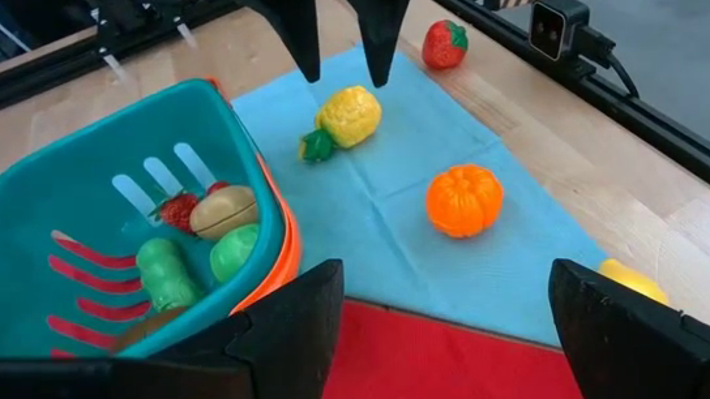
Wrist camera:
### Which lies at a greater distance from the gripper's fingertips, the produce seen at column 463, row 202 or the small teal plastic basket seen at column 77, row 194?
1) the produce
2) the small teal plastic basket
2) the small teal plastic basket

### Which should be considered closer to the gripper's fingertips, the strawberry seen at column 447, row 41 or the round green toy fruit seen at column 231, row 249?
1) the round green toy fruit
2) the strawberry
1) the round green toy fruit

